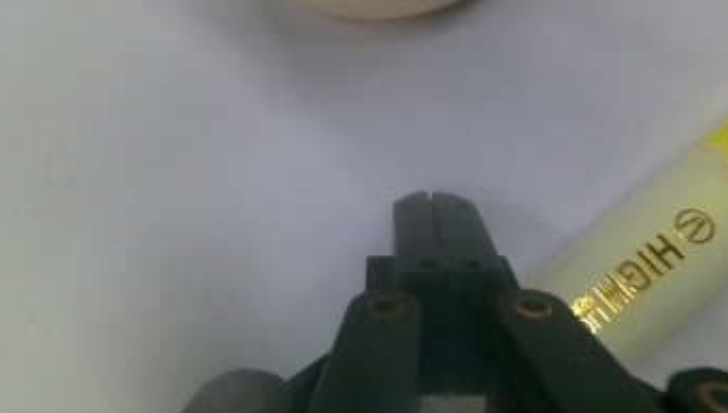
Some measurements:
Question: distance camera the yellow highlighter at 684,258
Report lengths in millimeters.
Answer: I'd say 98 millimeters.

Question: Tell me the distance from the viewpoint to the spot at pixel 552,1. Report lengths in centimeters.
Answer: The spot at pixel 552,1 sits about 12.8 centimeters away.

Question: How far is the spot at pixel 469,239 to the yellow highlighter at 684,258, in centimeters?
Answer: I'd say 5.5 centimeters.

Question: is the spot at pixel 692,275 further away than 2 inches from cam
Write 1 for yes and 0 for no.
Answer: 1

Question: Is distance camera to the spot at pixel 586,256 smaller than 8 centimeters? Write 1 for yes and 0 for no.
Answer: 0

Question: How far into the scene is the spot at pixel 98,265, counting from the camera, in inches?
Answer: Close to 5.0 inches.

